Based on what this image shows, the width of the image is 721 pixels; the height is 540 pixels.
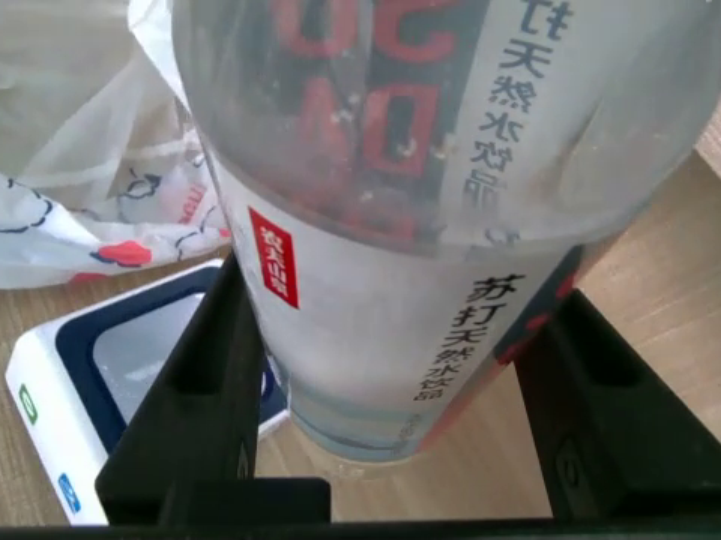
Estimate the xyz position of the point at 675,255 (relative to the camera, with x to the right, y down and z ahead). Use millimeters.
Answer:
(237, -11, 380)

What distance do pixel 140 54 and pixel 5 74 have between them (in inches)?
3.74

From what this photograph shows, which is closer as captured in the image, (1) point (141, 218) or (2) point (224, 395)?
(2) point (224, 395)

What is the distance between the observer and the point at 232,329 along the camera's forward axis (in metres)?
0.09

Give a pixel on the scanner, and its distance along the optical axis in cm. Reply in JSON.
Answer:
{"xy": [107, 383], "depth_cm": 21.0}

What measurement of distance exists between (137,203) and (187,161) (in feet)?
0.18

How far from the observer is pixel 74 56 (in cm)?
34.6

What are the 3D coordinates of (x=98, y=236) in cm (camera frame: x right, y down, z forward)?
(-13.4, -1.7, 24.4)

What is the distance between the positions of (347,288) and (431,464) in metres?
0.32

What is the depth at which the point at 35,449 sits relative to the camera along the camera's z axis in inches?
9.04

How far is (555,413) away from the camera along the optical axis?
0.300 feet

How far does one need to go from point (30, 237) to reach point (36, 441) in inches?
3.85

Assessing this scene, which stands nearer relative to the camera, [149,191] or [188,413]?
[188,413]

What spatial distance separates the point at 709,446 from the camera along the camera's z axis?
7.3cm

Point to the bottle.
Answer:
(445, 195)

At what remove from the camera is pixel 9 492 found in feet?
0.71

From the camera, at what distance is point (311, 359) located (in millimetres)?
85

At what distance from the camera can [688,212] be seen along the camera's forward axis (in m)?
0.37

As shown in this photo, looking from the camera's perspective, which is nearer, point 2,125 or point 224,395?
point 224,395
